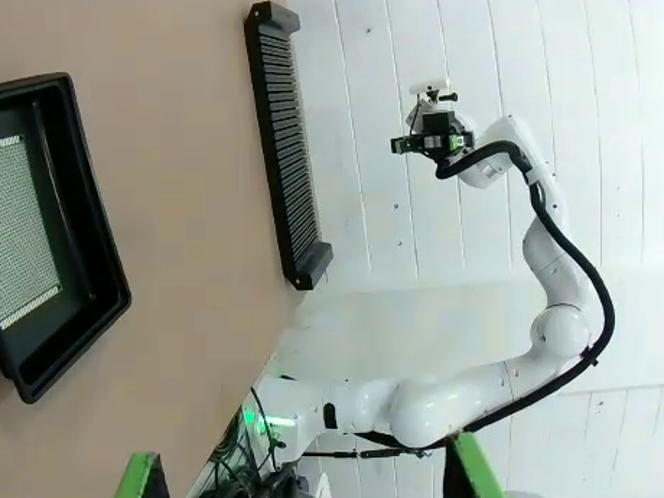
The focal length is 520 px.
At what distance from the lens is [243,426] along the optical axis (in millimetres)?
978

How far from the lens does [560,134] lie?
1.81 meters

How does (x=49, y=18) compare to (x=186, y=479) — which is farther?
(x=186, y=479)

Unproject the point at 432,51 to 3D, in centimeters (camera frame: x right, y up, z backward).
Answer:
(36.9, 73.3, -181.9)

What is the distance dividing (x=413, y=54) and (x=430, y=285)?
903 mm

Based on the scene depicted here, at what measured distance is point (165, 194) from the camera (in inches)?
20.25

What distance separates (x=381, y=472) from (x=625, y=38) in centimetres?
229.6

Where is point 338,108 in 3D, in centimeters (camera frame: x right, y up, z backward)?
(2.6, 53.4, -194.7)

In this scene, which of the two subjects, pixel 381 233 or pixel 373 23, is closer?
pixel 373 23

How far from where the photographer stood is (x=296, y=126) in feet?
3.05

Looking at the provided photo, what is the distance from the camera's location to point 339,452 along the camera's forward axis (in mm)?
2289

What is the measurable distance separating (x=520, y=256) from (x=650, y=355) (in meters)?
0.77

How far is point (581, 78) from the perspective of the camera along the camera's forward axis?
1.74 meters

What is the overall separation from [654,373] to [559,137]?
1131 mm

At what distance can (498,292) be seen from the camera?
2.02m

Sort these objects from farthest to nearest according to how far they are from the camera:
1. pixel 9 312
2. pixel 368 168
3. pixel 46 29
pixel 368 168 → pixel 46 29 → pixel 9 312

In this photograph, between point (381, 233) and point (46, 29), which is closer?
point (46, 29)

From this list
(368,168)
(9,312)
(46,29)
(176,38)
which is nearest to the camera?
(9,312)

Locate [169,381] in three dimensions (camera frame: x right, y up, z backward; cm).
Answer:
(-16.3, -13.1, -49.4)

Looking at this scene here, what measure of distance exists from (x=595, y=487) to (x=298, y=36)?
2.51 metres

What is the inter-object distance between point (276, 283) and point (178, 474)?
1.298 ft

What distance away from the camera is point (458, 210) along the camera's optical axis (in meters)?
1.98

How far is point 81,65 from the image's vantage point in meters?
0.38
